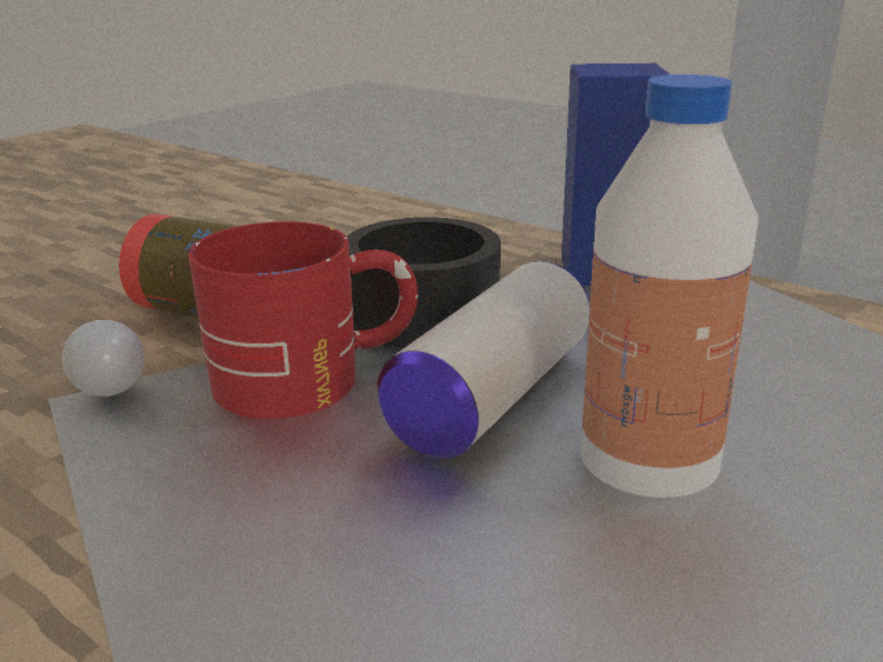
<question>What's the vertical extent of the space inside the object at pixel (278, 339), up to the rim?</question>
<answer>about 0.073 metres</answer>
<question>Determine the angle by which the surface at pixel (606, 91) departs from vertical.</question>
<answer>about 0 deg</answer>
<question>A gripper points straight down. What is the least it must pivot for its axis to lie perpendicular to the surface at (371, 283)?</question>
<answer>about 90 deg</answer>
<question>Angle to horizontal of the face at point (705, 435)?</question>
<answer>about 90 deg</answer>
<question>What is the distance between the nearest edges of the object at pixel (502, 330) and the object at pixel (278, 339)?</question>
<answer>about 0.027 metres</answer>
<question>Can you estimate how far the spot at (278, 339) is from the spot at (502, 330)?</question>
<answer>about 0.107 metres</answer>
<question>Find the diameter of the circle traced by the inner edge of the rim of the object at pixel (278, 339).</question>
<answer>about 0.074 metres</answer>
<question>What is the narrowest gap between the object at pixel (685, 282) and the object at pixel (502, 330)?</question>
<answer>about 0.030 metres</answer>
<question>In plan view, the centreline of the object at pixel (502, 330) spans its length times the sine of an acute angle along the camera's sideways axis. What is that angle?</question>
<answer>about 32 deg</answer>
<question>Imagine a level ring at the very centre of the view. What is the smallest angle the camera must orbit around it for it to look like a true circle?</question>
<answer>about 64 deg</answer>
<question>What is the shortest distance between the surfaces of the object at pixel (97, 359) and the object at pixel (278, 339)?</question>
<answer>about 0.032 metres</answer>
